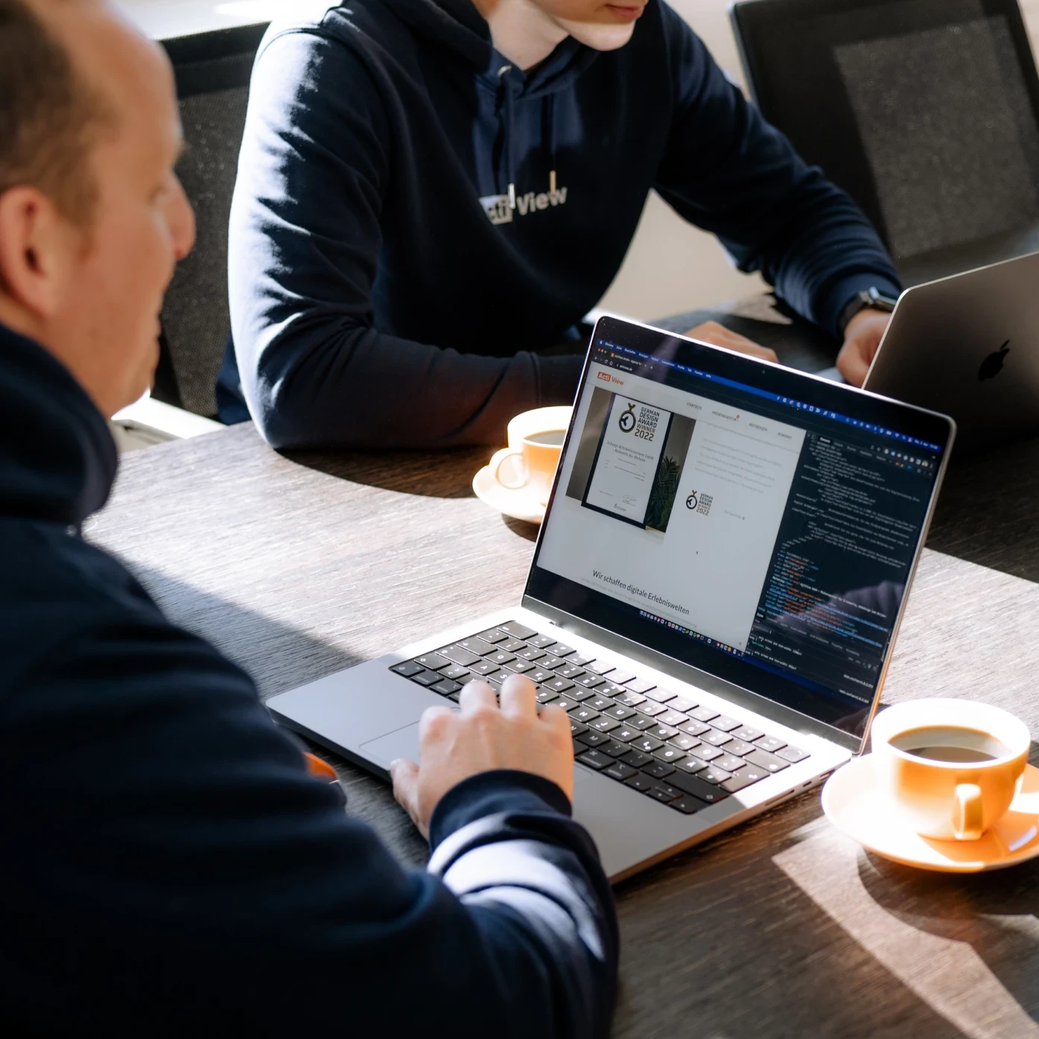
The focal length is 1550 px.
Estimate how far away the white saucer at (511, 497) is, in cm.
126.5
